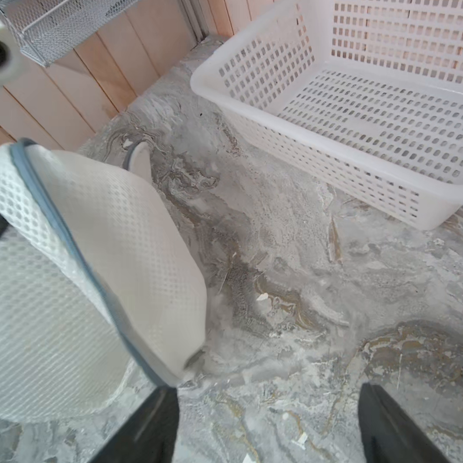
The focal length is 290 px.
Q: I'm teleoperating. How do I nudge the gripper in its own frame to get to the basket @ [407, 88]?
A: right by 0.185 meters, up by 0.076 meters, forward by 0.382 meters
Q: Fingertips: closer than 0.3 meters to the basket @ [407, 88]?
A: no
